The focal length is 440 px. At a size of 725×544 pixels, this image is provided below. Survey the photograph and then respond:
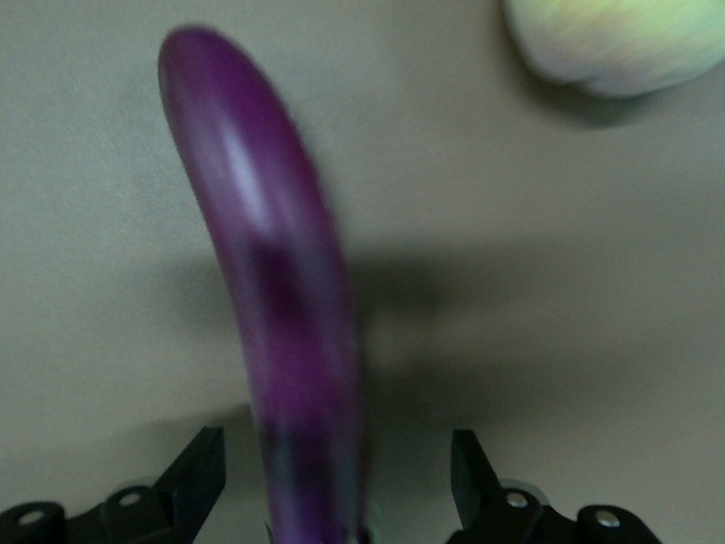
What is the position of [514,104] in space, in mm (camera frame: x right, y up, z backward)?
(60, 69, -176)

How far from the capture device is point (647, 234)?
7.68 inches

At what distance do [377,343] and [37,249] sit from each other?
0.13 metres

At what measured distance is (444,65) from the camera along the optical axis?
0.17 metres

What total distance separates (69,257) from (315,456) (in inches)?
4.44

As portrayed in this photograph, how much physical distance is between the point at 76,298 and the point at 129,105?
7.2 cm

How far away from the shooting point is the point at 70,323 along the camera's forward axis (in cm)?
16.1

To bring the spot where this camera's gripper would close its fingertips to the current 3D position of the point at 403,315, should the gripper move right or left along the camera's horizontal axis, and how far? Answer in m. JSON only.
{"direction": "right", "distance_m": 0.026}

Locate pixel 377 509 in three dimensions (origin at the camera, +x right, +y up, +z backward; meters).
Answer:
(0.005, -0.101, -0.190)

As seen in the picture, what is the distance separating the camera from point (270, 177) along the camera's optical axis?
0.405 feet

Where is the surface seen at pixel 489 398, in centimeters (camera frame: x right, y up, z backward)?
(5.5, -5.4, -19.3)

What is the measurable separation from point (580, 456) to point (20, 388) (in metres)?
0.24

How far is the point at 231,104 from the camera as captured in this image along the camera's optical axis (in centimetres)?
12.2

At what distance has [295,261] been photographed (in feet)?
0.42

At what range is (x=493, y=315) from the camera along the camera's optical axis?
18.8 centimetres

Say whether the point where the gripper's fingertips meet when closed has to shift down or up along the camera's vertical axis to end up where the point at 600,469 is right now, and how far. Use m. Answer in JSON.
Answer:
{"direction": "down", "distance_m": 0.031}

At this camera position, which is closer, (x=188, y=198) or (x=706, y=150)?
(x=188, y=198)

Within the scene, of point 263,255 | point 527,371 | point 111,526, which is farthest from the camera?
point 527,371

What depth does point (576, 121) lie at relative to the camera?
0.596 ft

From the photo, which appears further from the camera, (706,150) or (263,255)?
(706,150)

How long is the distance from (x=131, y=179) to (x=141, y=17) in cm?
5.6

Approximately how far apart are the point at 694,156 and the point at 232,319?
8.34 inches

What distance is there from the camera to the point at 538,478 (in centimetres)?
20.4

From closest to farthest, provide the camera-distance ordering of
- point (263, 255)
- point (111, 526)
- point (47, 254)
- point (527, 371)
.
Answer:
1. point (111, 526)
2. point (263, 255)
3. point (47, 254)
4. point (527, 371)

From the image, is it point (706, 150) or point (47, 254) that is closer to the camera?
point (47, 254)

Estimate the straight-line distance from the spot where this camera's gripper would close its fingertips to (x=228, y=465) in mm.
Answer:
50

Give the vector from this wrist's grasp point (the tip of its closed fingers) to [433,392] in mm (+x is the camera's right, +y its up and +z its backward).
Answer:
(39, 13, -24)
